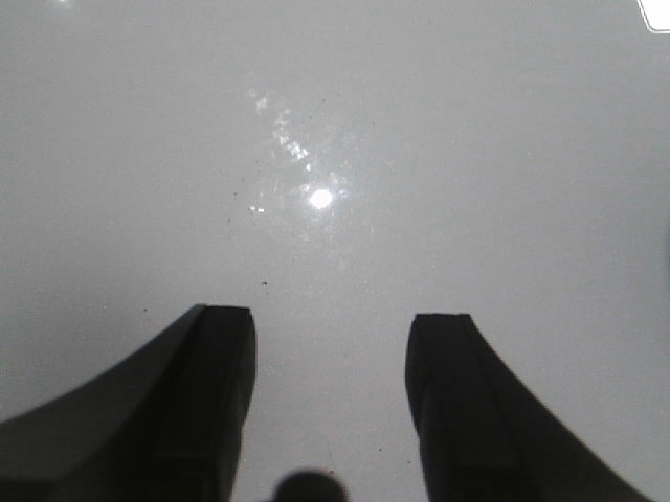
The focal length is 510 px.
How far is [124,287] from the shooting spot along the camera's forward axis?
1.068ft

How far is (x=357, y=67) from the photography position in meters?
0.40

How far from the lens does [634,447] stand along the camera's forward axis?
270 millimetres

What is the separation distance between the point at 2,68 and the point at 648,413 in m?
0.51

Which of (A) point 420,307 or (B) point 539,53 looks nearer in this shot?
(A) point 420,307

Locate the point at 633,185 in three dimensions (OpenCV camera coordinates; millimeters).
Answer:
(195, -28, 339)

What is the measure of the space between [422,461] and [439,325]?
2.6 centimetres

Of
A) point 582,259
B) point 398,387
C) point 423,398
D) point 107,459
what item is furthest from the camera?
point 582,259

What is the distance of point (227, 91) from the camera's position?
0.40m

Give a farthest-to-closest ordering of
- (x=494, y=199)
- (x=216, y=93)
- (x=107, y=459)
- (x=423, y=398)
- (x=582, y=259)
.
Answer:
(x=216, y=93), (x=494, y=199), (x=582, y=259), (x=423, y=398), (x=107, y=459)

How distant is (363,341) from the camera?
302mm

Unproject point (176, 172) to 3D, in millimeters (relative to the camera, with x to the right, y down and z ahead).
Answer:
(-112, -39, 363)

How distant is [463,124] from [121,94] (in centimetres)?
26.0

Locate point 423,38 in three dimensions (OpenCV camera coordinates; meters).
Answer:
(0.069, -0.151, 0.409)

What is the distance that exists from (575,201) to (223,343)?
11.71 inches

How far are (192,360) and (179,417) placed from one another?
0.048 feet

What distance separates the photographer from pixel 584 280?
312 millimetres

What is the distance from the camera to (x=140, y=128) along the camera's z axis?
15.08 inches

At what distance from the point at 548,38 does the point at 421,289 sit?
0.23 meters

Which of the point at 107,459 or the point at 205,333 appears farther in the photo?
the point at 205,333

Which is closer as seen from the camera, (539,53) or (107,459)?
(107,459)

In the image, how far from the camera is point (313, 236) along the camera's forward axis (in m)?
0.33

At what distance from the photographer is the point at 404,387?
0.29 m
